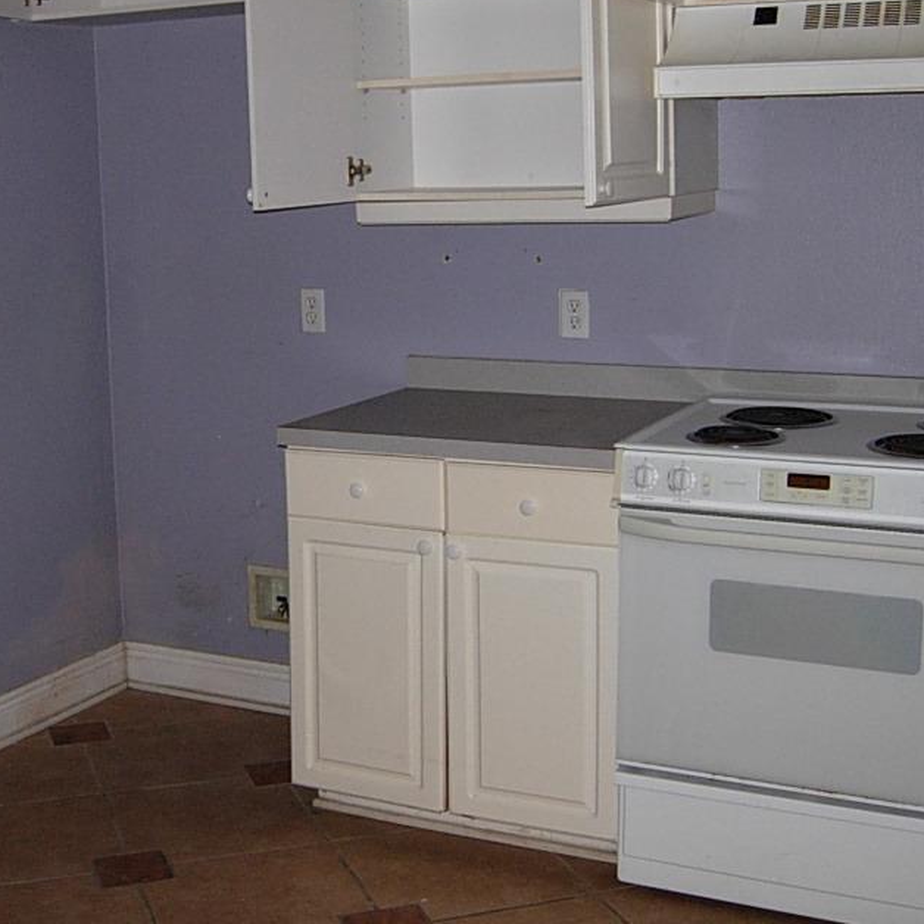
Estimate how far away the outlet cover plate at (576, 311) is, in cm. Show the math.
Endpoints: (574, 290), (574, 339)
Real size ≈ 11.8 cm
Size in pixels = 339 - 290 = 49 px
Focal length ≈ 1570 px
Distance from the camera = focal length * real size / size in pixels = 1570 * 11.8 / 49 = 378.1 cm
